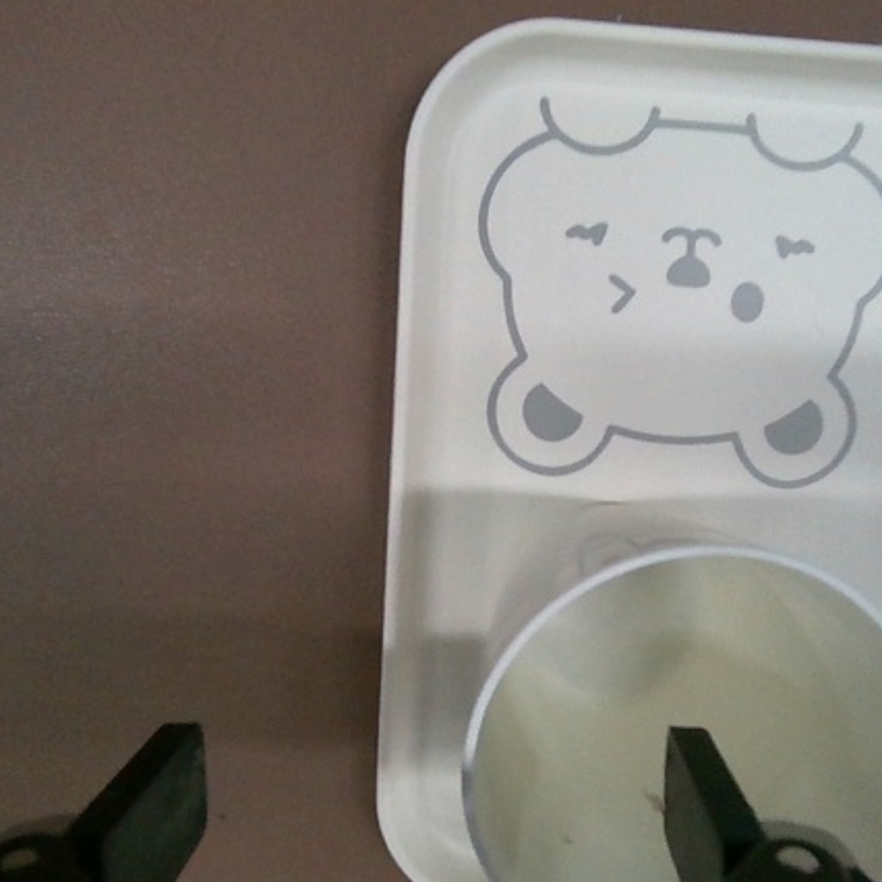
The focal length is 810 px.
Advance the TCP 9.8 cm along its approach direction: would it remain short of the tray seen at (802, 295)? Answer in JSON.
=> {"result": false}
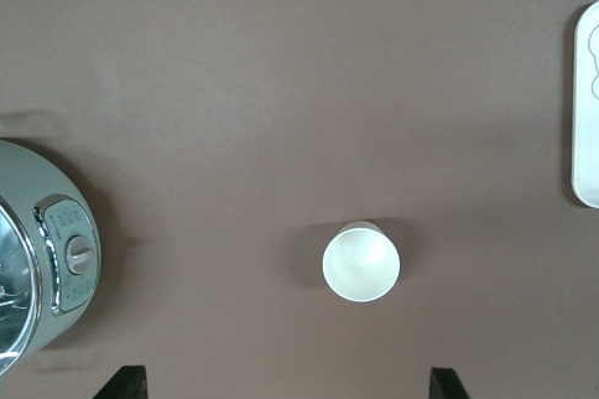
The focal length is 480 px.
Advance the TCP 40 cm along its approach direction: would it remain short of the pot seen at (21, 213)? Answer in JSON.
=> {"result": false}
